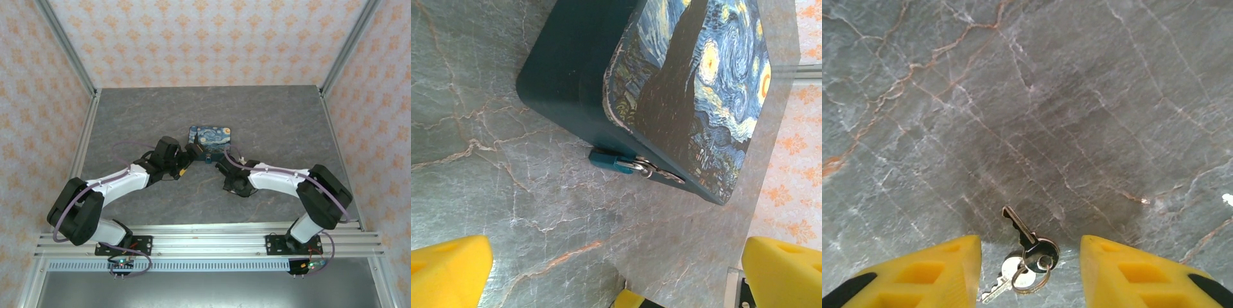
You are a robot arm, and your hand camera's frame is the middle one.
### what depth is the padlock at [607, 159] at
[centimetres]
17.7 cm

### Is distance camera to the spot at [620, 9] smaller than 5 cm?
No

### Determine the distance from the padlock at [607, 159] to the spot at [642, 275]. [centimetres]
17.3 cm

### Tell me which of the spot at [668, 41] and the spot at [670, 275] sits nearer to the lens.
The spot at [668, 41]

### Estimate how far from the lens the spot at [642, 275] is. [centimetres]
28.2 cm

### Where along the depth axis is the spot at [739, 136], counting from the camera in centimetres?
19.4 cm

